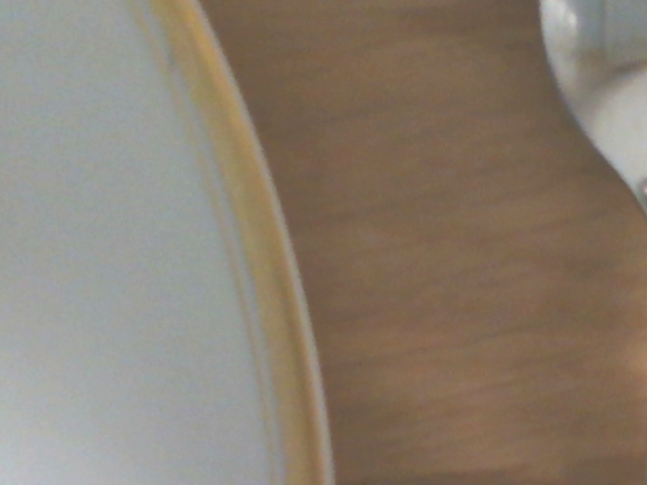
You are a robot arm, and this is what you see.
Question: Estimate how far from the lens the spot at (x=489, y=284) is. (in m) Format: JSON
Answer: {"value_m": 0.152}

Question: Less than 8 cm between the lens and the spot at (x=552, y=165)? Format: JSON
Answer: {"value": false}

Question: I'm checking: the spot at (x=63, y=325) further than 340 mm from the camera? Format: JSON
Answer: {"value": false}

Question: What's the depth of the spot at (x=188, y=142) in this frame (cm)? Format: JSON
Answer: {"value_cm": 13.5}

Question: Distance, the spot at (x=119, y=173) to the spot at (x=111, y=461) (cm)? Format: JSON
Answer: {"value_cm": 3.1}

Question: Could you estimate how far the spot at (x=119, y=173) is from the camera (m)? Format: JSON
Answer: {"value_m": 0.136}

